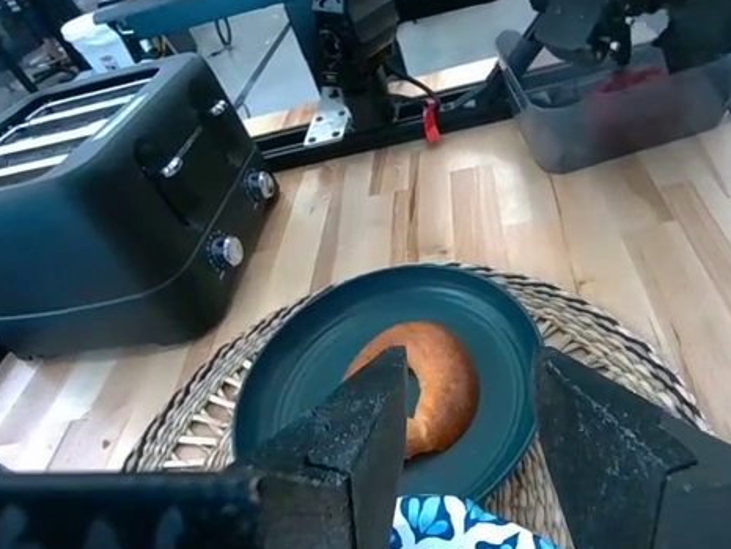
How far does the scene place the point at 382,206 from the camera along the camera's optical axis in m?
0.52

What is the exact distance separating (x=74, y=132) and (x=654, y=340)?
0.48 m

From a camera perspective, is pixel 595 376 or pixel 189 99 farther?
pixel 189 99

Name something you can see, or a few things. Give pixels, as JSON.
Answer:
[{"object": "clear bin", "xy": [656, 107]}]

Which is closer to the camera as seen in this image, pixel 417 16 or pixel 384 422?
pixel 384 422

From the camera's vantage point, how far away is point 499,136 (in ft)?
1.79

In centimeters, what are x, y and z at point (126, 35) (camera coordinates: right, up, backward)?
(-44.6, 45.0, -101.2)

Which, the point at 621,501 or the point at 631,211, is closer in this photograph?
the point at 621,501

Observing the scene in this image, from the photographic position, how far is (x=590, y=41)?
0.34 metres

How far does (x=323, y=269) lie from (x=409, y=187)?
5.15 inches

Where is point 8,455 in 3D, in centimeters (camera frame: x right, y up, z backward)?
(-28.2, -14.4, -43.5)

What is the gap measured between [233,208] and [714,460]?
19.04 inches

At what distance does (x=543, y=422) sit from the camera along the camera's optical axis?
93 mm

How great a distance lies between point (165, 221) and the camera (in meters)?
0.42

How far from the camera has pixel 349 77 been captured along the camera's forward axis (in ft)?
1.83

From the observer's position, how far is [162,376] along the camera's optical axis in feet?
1.45

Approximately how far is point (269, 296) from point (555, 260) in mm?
251

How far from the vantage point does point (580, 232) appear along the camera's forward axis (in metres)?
0.40
